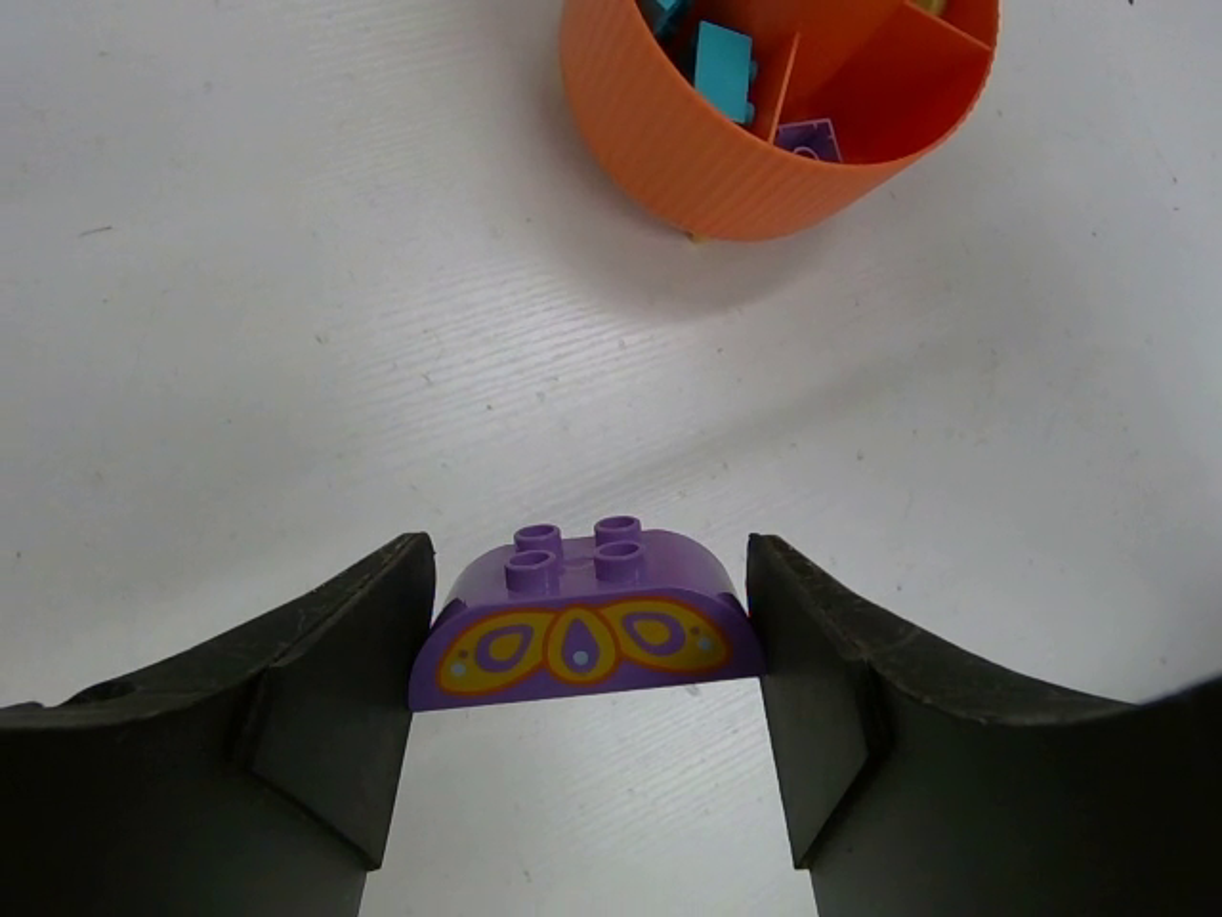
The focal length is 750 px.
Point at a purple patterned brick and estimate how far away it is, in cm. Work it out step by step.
Pixel: (617, 610)
Opposite edges: (433, 624), (731, 591)
Size in pixels = sqrt((731 - 433)^2 + (624 - 591)^2) = 300 px
Real size ≈ 5.0 cm
Distance from the camera = focal length * real size / size in pixels = 750 * 5.0 / 300 = 12.5 cm
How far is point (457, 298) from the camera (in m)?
0.297
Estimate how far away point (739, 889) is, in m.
0.312
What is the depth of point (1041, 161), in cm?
39.7
